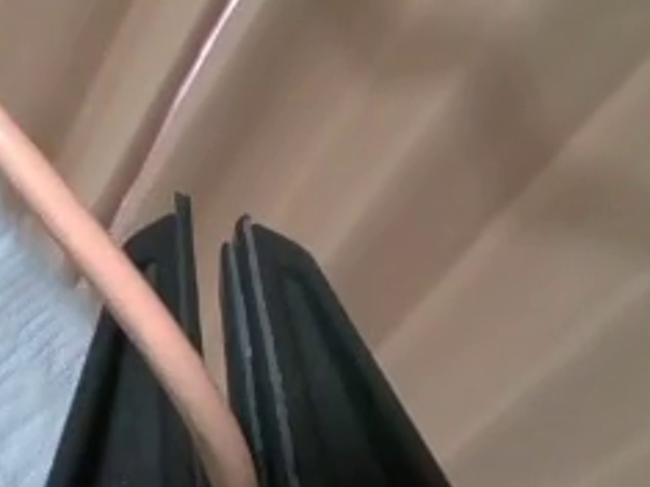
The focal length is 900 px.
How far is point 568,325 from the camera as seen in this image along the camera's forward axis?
2.418 ft

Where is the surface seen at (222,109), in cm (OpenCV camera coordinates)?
(-8.8, -11.4, 76.9)

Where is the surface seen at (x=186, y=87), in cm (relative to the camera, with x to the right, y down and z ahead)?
(-12.1, -13.6, 78.3)

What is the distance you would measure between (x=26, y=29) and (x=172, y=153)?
181 millimetres

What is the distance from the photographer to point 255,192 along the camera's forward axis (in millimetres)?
799

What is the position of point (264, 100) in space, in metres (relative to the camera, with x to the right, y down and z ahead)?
(-0.053, -0.117, 0.754)

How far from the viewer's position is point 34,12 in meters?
0.796

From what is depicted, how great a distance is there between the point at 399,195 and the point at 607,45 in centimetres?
18.3

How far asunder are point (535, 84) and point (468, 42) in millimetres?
54

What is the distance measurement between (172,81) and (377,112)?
0.191m

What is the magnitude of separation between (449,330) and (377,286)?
0.069m

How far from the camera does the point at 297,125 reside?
754mm

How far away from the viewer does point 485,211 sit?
72.3 centimetres

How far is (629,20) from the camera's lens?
0.635 meters

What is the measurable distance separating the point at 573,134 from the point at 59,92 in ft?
1.489

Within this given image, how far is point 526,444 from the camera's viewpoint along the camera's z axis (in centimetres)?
79.5

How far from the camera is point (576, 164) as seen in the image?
68.5 cm

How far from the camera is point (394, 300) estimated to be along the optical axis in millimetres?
783
